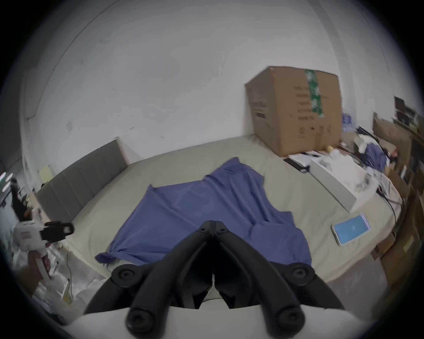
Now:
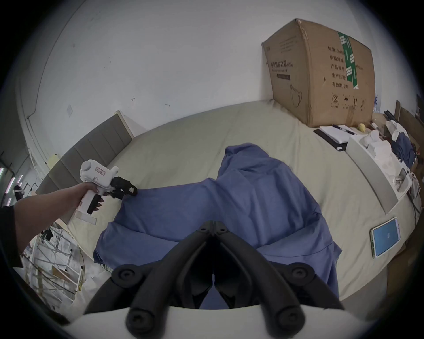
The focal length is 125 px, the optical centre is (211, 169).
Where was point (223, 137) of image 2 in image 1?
[210, 168]
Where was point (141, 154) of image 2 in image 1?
[140, 179]
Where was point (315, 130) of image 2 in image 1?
[284, 159]
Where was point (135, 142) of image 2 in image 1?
[131, 168]
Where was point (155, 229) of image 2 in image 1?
[157, 234]
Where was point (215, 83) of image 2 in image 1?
[205, 120]
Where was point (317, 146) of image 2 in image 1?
[283, 171]
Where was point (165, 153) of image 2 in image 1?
[162, 180]
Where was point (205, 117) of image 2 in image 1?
[195, 151]
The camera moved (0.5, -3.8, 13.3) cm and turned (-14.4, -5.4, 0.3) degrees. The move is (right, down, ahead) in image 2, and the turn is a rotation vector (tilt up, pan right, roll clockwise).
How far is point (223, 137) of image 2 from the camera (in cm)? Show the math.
Same point in image 1: (210, 168)
Lens distortion: small
Without the rotation = (210, 168) rotated by (14.4, 5.4, -0.3) degrees = (222, 136)
Disparity in x = 222 - 223 = -1 px, too small to triangulate
Depth: about 54.4 cm
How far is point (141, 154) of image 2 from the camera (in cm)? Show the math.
Same point in image 1: (140, 179)
Lens distortion: too large to triangulate
Depth: about 71.6 cm
